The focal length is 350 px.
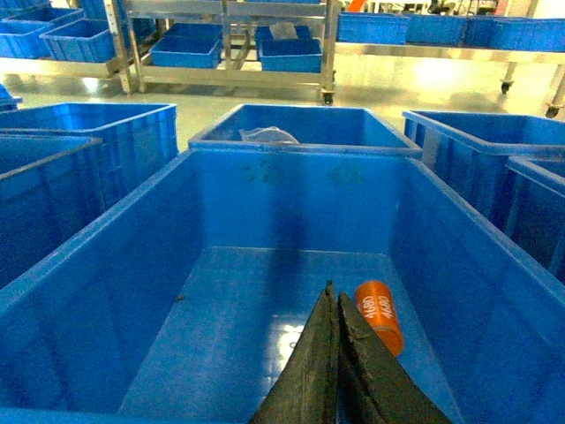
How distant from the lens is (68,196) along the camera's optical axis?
1.549ft

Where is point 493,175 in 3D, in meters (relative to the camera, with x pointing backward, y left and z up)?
(-0.530, -0.306, 0.068)

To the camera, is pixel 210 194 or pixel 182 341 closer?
pixel 182 341

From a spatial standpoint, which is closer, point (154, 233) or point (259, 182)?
point (154, 233)

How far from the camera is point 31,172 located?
403 mm

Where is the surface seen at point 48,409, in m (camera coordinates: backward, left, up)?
(-0.215, 0.146, -0.115)

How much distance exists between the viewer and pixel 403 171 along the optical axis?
0.498 metres

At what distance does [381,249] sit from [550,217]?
21.7cm

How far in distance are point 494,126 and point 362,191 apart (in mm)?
641

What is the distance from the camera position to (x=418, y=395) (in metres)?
0.065

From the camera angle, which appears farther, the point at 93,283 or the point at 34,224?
the point at 34,224

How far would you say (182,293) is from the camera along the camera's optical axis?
0.455 meters

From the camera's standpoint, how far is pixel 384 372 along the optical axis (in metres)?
0.069

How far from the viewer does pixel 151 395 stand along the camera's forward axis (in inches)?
12.90

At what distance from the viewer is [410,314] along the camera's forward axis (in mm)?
425

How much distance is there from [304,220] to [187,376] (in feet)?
0.895

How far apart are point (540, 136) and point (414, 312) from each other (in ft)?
2.316

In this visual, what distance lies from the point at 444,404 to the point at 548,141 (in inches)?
30.69

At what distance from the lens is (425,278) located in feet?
1.311

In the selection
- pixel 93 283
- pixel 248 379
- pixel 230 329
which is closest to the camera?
pixel 93 283

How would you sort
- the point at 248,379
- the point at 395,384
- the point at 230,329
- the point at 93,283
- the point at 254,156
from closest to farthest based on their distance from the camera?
the point at 395,384 < the point at 93,283 < the point at 248,379 < the point at 230,329 < the point at 254,156

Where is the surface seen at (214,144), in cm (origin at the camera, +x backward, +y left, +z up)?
(-50.1, 10.5, 10.8)

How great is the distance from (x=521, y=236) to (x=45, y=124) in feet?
3.405
